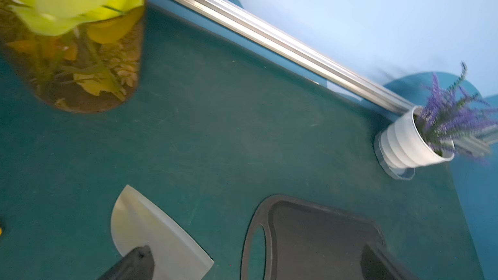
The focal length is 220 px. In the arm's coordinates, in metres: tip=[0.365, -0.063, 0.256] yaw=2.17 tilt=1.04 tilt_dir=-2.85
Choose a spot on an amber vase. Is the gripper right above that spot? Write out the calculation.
Amber vase: at (85, 59)
Where the gripper would land: (174, 244)
Offset right in the picture ≈ -0.139 m
Offset up in the picture ≈ 0.179 m
Picture right, in the arm's axes = (cos(yaw), sin(yaw)) = (cos(2.17), sin(2.17)) = (-0.564, 0.826)
Picture up, in the arm's axes = (-sin(yaw), cos(yaw)) = (-0.826, -0.564)
Move = offset right * picture right + offset up * picture up = -0.139 * (-0.564, 0.826) + 0.179 * (-0.826, -0.564) = (-0.069, -0.216) m
Target = tip + move = (0.365, -0.063) + (-0.069, -0.216) = (0.296, -0.279) m
Length of the move = sqrt((-0.069)^2 + (-0.216)^2) = 0.227 m
Lined up (within 0.02 m)? 0.227 >= 0.02, so no
